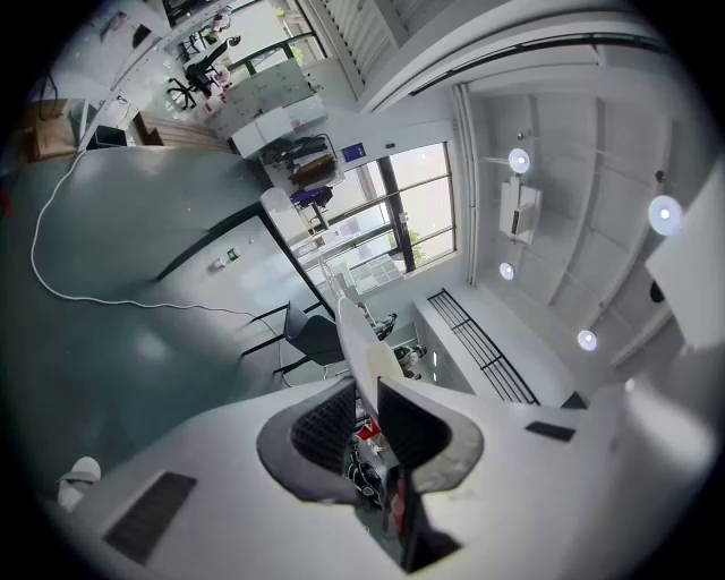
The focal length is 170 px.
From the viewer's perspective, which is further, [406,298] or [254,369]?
[406,298]

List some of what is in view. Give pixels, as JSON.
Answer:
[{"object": "plate", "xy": [360, 338]}]

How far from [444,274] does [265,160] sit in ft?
20.600

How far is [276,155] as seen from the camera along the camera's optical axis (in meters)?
2.456

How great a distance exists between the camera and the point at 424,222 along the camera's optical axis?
5068 mm

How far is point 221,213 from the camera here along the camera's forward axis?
1.349m

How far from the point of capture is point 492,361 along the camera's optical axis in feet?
13.490

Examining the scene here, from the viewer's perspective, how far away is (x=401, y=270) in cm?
585.9

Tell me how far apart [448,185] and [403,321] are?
17.212 feet

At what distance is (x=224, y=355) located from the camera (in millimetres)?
885

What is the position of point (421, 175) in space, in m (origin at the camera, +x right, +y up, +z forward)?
(1.590, 3.296, 4.144)

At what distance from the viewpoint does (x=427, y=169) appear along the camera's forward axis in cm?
407.4

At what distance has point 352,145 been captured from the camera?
3.060 meters

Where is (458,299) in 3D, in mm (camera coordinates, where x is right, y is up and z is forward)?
(3497, -288, 5998)

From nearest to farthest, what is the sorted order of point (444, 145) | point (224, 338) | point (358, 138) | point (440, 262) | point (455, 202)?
point (224, 338)
point (358, 138)
point (444, 145)
point (455, 202)
point (440, 262)

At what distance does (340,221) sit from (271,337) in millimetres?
3744

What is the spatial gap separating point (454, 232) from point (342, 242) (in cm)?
397.6

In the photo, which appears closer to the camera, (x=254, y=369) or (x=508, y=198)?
(x=254, y=369)
